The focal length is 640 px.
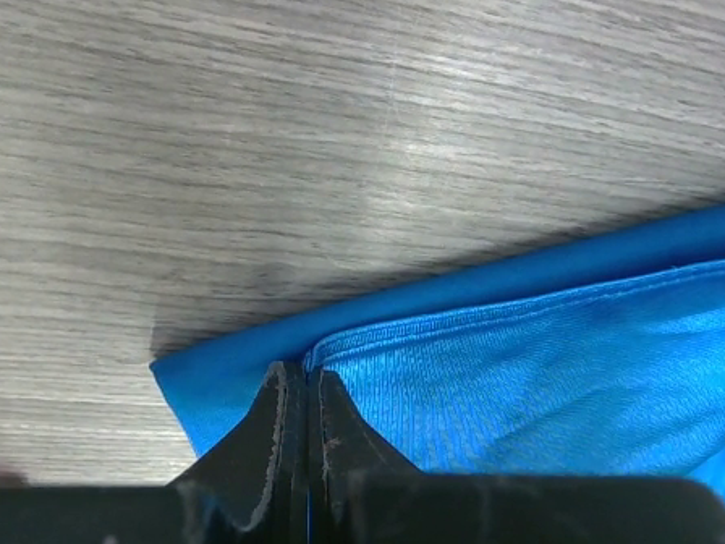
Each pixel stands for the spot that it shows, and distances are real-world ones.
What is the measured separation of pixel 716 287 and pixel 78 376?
168 millimetres

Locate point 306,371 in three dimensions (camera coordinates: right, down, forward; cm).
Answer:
(-1.3, 2.3, 14.6)

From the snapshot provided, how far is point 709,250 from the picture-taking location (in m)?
0.171

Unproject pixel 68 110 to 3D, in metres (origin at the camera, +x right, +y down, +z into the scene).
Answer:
(-0.056, -0.031, 0.119)

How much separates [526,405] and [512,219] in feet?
0.217

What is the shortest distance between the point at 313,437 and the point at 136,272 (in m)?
0.065

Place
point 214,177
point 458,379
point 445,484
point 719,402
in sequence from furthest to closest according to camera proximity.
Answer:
point 719,402 > point 458,379 > point 214,177 > point 445,484

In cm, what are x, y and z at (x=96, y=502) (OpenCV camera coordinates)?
(-1.4, 1.2, 3.2)

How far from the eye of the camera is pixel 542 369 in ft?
0.607

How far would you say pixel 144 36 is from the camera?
11.5cm

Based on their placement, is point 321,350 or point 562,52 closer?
point 562,52

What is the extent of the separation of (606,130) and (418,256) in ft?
0.166

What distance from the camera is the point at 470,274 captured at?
0.527ft

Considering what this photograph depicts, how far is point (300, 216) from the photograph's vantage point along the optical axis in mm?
142

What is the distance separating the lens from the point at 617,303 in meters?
0.175

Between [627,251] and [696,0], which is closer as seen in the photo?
[696,0]

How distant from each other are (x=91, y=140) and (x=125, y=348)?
5.2 cm

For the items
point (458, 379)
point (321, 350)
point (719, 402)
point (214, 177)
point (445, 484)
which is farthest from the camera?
point (719, 402)

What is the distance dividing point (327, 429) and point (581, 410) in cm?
12.5

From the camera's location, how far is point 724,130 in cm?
15.6

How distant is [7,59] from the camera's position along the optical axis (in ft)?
0.366

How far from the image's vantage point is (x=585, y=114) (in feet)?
0.475
